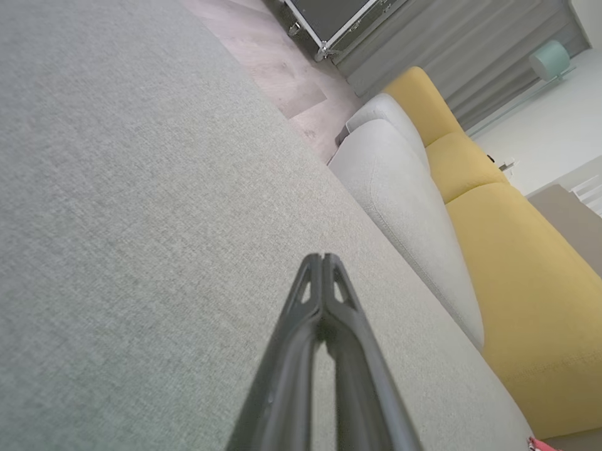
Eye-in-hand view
Question: How far off is the surface at (167,378) from whoever took this picture?
Answer: 13.5 centimeters

Question: Determine the distance from the surface at (395,134) to the surface at (429,377).
Answer: 117.0 centimeters

Question: Please report the distance between the lens and the surface at (429,377).
Answer: 29.6 centimeters

Question: Let me know the depth of the surface at (429,326).
Answer: 36.6 centimeters

Question: is the surface at (195,45) closer than 10 centimeters to the camera
Reply YES or NO.
Answer: NO

Question: What distance separates the surface at (60,143) from the camera?
Answer: 15.4 centimeters

Question: At what distance from the camera does the surface at (461,407) appear?
Answer: 31.3 centimeters

Question: Depth of the surface at (395,134) from the viewer?
Answer: 129.7 centimeters

